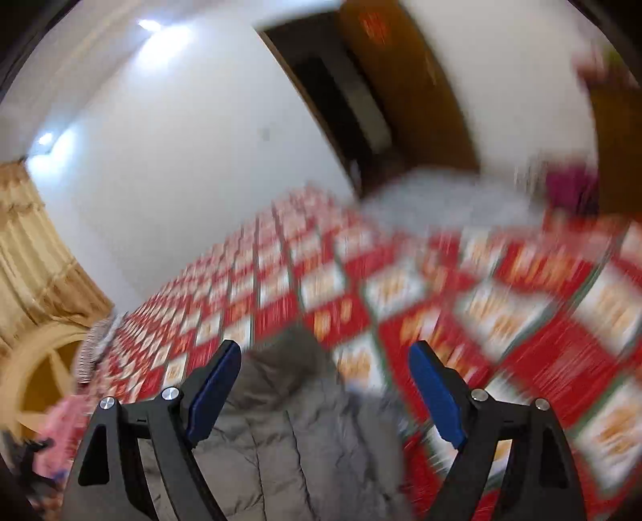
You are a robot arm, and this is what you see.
Does the gap between the lens and point [252, 368] exceed 0.2 m?
Answer:
Yes.
farther from camera: point [349, 471] or point [166, 92]?
Answer:
My answer is point [166, 92].
Along the viewing direction, how far away is point [178, 222]?
Answer:
1.78 m from the camera.
What's the camera's distance to point [215, 186]?
Answer:
Estimated at 1.79 m.
How far is point [166, 92] to point [130, 155]?
Answer:
Best guess: 0.58 m.
What's the z-distance of point [347, 71] from the camera?
Answer:
Somewhere near 1.77 m.
From this vantage point, how far off is point [130, 155]?
Answer:
1.36 m, roughly.
